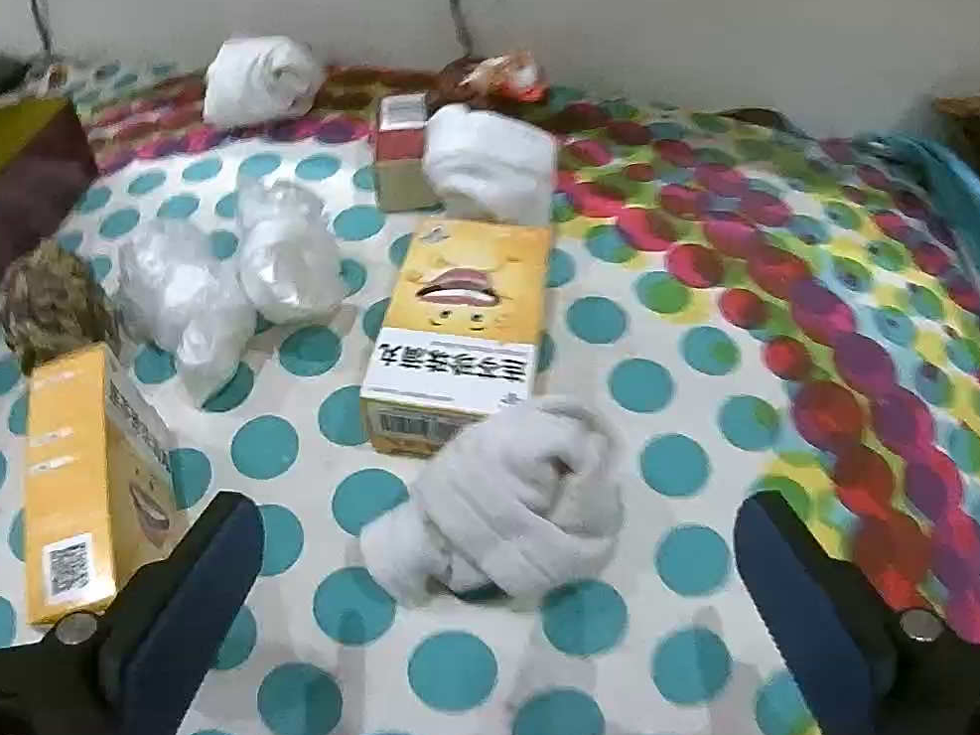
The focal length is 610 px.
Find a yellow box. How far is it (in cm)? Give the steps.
Pixel: (455, 354)
Opposite edges: (380, 332), (537, 346)
Size in the image = √((537 − 380)² + (346 − 332)²) = 158 px
Physical size ≈ 5.0 cm
Distance = focal length × physical size / size in the image = 610 × 5.0 / 158 = 19.3 cm
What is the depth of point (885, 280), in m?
0.258
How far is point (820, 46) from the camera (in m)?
0.304
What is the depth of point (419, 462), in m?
0.194
